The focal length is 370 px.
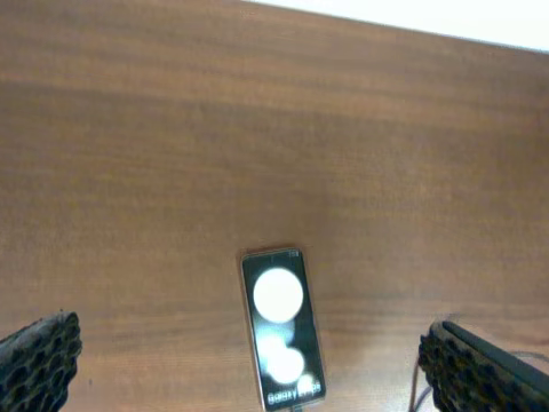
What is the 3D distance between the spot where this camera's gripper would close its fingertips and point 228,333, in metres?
0.32

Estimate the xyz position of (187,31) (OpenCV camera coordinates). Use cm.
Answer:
(-10.6, -21.1, 44.4)

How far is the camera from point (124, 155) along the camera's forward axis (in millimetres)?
396

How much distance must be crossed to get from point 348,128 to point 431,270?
208 millimetres

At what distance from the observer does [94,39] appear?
0.41 meters

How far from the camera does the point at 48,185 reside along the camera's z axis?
1.209 feet

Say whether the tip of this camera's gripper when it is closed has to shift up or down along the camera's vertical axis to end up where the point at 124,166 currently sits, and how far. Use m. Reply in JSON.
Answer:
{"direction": "up", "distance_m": 0.076}

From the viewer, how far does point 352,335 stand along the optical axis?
429 millimetres

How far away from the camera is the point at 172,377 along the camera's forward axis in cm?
36.8

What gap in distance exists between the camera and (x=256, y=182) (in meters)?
0.43

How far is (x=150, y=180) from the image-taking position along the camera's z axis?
399mm

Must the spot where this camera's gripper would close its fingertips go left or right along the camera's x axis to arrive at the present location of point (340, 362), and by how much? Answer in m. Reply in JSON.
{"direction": "right", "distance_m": 0.079}

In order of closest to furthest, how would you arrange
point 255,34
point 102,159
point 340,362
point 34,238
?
point 34,238 < point 102,159 < point 340,362 < point 255,34

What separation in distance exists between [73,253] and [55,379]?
0.32 m

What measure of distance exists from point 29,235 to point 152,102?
0.623 ft

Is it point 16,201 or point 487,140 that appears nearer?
point 16,201

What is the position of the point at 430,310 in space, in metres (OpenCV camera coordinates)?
(0.192, 0.129, 0.464)

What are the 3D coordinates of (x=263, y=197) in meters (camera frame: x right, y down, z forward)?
(-0.013, -0.010, 0.431)

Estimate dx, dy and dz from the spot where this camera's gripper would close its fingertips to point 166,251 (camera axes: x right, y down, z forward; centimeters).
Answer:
(-11.0, 1.4, 29.4)

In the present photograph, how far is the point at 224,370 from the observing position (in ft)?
1.26

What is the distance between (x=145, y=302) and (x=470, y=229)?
419 mm

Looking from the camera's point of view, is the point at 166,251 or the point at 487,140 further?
the point at 487,140

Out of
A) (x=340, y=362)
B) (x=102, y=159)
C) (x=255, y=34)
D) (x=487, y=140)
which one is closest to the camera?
(x=102, y=159)

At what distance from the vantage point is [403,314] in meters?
0.45

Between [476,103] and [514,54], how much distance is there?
12.7 cm

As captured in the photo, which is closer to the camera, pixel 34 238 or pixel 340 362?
pixel 34 238

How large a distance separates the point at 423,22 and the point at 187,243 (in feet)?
1.47
